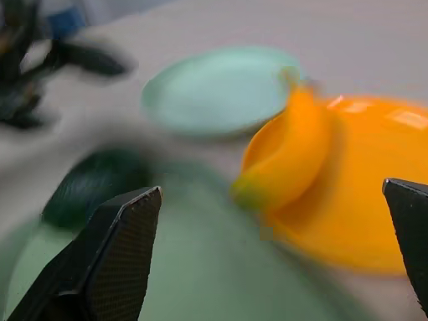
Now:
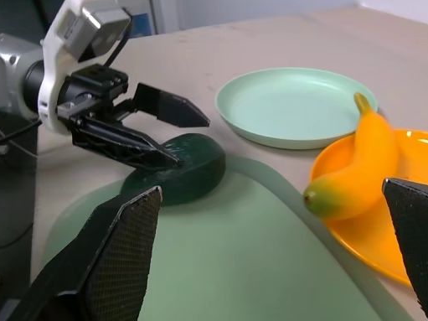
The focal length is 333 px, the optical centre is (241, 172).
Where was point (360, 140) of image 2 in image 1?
[290, 119]
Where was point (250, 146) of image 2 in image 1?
[182, 141]
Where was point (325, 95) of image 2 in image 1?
[255, 73]
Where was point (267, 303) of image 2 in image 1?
[212, 313]
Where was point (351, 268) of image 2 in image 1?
[294, 257]
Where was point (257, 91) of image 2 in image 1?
[186, 80]
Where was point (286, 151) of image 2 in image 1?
[219, 141]
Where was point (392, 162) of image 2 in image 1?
[324, 137]
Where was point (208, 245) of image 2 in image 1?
hidden
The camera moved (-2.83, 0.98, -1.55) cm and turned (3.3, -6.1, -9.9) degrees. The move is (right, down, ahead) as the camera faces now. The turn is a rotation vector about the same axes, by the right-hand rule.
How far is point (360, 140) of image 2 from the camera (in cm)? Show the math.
In image 1: (290, 119)
Lens distortion: small
Corrected for the turn = (290, 119) rotated by (-3.3, 6.1, 9.9) degrees = (333, 150)
Parallax in x = 333 − 360 = -27 px
Pixels from centre = 333 − 241 = 92 px
Depth = (focal length × move right − pixels from centre × move ahead) ÷ parallax = (333 × (-2.83) − 92 × (-1.55)) ÷ (-27) = (-942.39 − (-142.6)) ÷ (-27) = -799.79 ÷ (-27) = 29.6 cm
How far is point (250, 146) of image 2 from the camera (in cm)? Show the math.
In image 1: (182, 141)
Lens distortion: small
Corrected for the turn = (182, 141) rotated by (-3.3, 6.1, 9.9) degrees = (222, 154)
Parallax in x = 222 − 250 = -28 px
Pixels from centre = 222 − 241 = -19 px
Depth = (focal length × move right − pixels from centre × move ahead) ÷ parallax = (333 × (-2.83) − (-19) × (-1.55)) ÷ (-28) = (-942.39 − 29.45) ÷ (-28) = -971.84 ÷ (-28) = 34.7 cm
